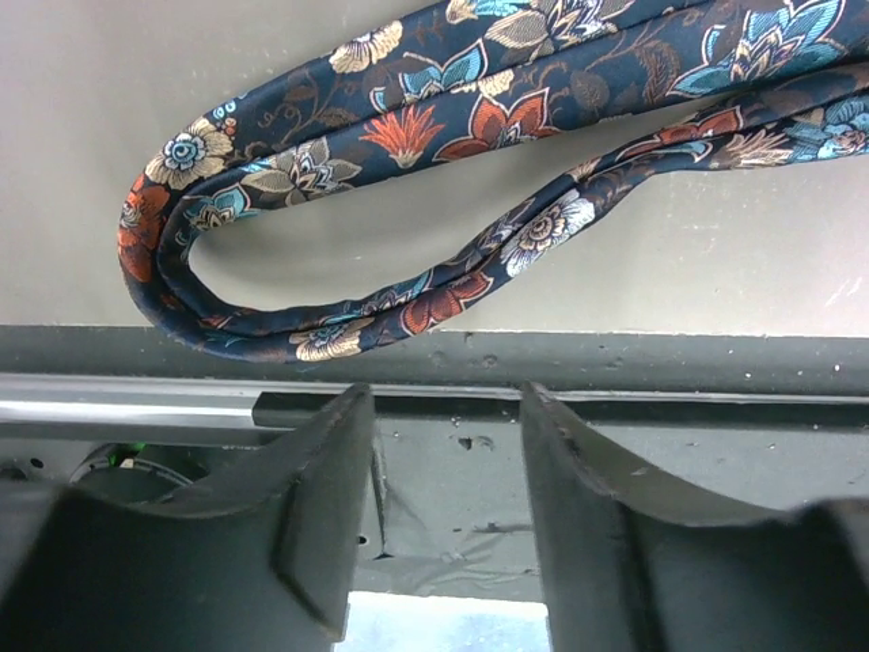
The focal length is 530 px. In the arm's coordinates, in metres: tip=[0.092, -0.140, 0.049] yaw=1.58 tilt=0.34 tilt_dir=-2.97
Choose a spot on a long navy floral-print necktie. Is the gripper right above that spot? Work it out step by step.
Long navy floral-print necktie: pixel (466, 78)
Going straight down, the gripper lands at: (452, 320)
Gap right in the picture ≈ 0.005 m
Gap up in the picture ≈ 0.079 m
Picture right, in the arm's axes = (cos(yaw), sin(yaw)) = (cos(1.58), sin(1.58)) = (-0.009, 1.000)
Picture up, in the arm's axes = (-sin(yaw), cos(yaw)) = (-1.000, -0.009)
Move = gap right × picture right + gap up × picture up = 0.005 × (-0.009, 1.000) + 0.079 × (-1.000, -0.009) = (-0.079, 0.004) m
New position = tip + move = (0.092, -0.140) + (-0.079, 0.004) = (0.013, -0.136) m
Distance to move = √((-0.079)² + 0.004²) = 0.079 m
Lined up (within 0.02 m)? 0.079 ≥ 0.02, so no
